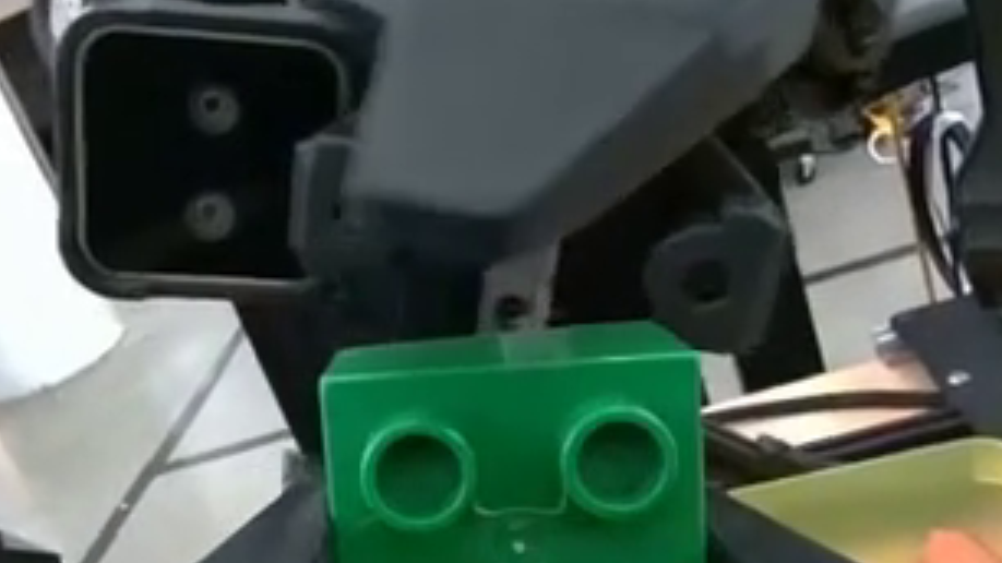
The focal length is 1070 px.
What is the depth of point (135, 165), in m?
0.168
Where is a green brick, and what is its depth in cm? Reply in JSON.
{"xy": [515, 525], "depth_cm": 9.1}
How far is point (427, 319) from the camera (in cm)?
15.6
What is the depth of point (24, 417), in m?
4.375
